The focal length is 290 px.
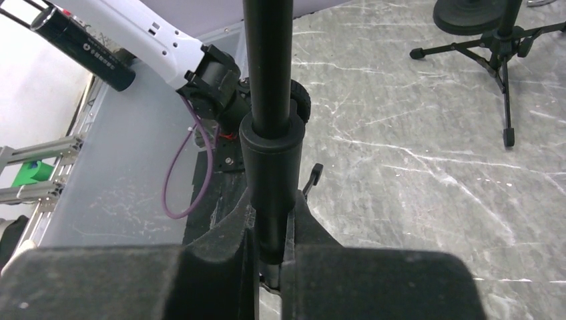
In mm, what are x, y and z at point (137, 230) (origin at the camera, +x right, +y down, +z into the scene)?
(-267, 127, 509)

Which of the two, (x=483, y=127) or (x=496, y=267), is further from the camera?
(x=483, y=127)

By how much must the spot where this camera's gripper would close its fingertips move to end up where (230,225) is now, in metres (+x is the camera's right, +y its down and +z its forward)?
(-0.013, 0.003, -0.055)

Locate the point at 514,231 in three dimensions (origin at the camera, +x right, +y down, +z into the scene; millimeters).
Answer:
(241, 77, 304)

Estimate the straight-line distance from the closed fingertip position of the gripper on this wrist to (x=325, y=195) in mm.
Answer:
265

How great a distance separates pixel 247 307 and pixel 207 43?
733 mm

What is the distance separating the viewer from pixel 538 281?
279 millimetres

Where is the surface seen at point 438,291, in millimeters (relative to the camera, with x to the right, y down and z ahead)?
(16, 14, 31)

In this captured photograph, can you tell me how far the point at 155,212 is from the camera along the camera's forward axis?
1.679 ft

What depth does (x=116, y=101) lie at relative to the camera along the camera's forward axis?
0.739 meters

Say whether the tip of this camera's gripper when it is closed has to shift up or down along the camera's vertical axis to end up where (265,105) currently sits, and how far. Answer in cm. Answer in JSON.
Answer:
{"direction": "up", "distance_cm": 3.3}

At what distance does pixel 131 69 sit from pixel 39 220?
41.3 cm

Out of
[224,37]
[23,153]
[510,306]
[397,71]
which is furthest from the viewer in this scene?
[23,153]

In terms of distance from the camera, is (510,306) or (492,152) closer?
(510,306)

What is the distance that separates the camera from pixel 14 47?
2.010 m

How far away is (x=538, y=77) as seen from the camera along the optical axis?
14.36 inches

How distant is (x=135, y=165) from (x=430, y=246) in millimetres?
551

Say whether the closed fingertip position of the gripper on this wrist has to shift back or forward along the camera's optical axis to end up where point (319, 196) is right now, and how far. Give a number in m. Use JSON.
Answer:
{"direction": "forward", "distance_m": 0.259}

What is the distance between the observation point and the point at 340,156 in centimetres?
42.4

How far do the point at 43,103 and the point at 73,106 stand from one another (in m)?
0.224

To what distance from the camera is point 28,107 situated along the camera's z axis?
6.787ft

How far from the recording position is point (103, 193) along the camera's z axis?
592 millimetres

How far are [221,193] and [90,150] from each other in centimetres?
43.0

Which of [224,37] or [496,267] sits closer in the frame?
[496,267]

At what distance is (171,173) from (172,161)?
26 millimetres

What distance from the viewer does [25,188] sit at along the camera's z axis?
68.3cm

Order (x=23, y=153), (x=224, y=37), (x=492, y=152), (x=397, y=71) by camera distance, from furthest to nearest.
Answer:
(x=23, y=153) → (x=224, y=37) → (x=397, y=71) → (x=492, y=152)
